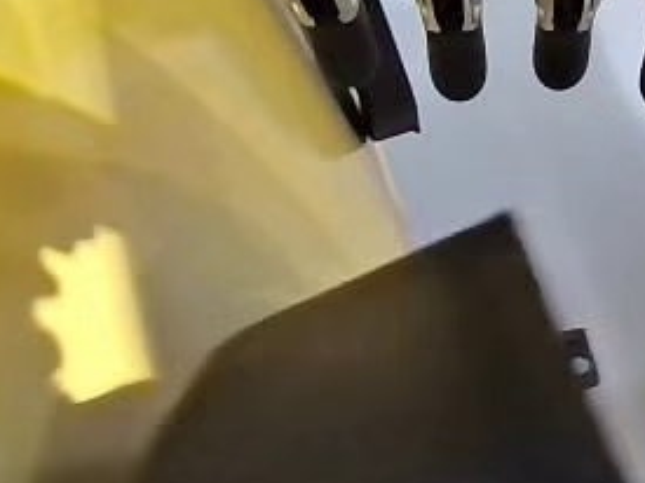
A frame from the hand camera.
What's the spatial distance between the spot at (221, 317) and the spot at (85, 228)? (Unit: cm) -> 3.8 cm
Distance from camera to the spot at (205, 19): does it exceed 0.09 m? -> yep
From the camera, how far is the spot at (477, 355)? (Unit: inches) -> 4.4 in
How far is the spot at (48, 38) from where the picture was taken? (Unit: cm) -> 14.2 cm
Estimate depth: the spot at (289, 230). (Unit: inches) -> 8.7 in
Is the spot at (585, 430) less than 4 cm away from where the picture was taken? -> nope
